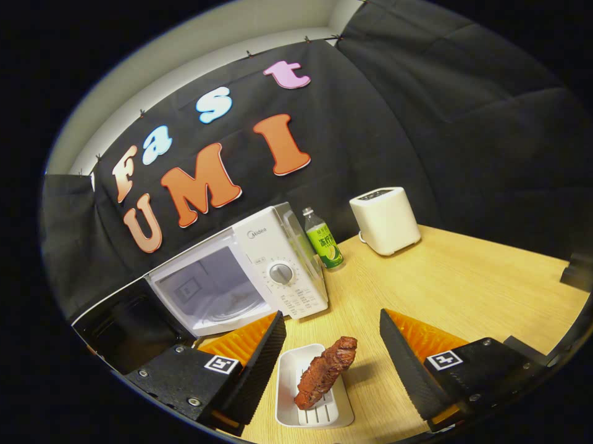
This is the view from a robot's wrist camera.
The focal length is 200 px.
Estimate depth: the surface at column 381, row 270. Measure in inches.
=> About 16 in.
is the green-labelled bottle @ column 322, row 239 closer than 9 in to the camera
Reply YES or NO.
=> NO.
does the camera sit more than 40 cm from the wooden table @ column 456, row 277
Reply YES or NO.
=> NO.
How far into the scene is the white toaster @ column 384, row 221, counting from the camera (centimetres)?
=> About 42 cm.
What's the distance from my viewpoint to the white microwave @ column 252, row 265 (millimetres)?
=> About 344 mm.
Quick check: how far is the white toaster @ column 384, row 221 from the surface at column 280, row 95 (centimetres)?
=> About 80 cm.
